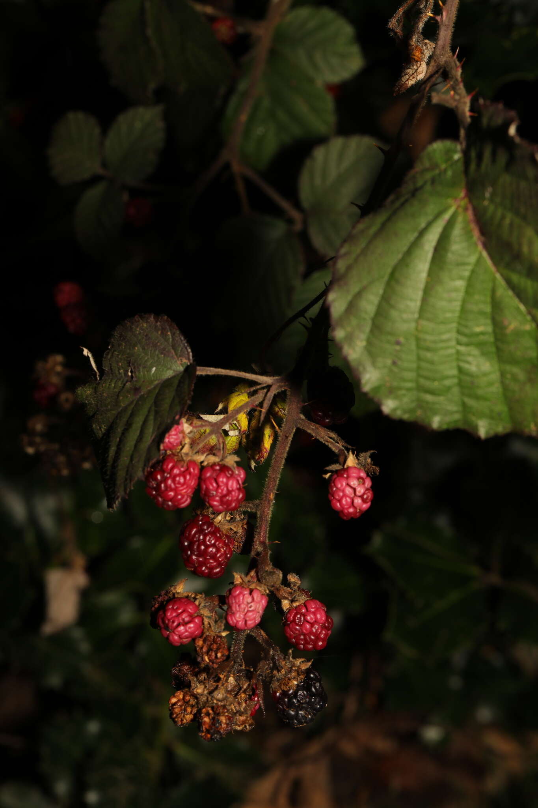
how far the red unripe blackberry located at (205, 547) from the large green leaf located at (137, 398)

3.6 centimetres

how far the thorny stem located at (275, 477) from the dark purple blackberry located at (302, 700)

5.0 centimetres

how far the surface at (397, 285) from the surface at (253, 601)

7.4 centimetres

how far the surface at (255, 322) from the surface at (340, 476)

10.9 centimetres

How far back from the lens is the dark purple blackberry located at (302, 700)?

20.0 centimetres

